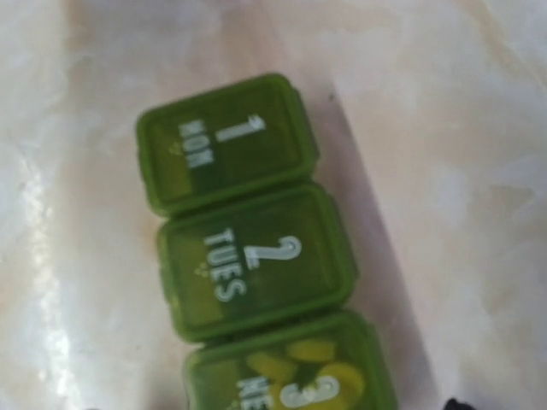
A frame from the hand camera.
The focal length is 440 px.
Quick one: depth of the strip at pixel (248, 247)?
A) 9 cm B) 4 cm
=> A
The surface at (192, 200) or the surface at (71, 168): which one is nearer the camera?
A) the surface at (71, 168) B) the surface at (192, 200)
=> B
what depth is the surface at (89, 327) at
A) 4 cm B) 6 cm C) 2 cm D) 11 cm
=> D
